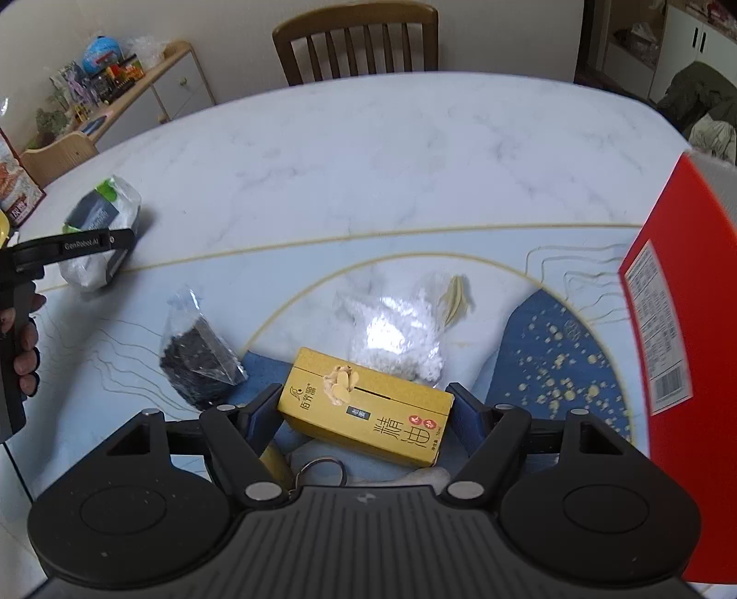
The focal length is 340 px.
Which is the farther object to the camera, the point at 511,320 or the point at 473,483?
the point at 511,320

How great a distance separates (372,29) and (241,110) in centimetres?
65.3

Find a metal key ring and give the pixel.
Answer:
(323, 470)

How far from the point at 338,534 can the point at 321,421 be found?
0.239 feet

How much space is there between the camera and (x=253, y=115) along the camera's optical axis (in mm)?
376

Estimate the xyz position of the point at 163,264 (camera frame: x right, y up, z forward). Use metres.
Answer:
(-0.176, 0.038, 0.262)

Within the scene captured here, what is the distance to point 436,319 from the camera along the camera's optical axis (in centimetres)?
20.3

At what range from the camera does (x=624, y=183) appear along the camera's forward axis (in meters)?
0.243

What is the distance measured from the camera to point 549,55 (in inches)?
32.08

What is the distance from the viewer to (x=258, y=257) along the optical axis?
0.809 feet

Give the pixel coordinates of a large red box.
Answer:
[682,323]

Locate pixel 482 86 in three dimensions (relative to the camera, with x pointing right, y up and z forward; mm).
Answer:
(146, 277, 350)

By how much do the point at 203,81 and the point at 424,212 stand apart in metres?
1.086

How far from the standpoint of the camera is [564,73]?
0.866 meters

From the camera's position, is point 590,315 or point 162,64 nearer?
point 590,315

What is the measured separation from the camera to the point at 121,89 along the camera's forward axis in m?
0.591

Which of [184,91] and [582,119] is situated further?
[184,91]

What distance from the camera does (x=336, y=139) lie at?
0.313 metres

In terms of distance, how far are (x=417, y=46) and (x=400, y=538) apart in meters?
1.081
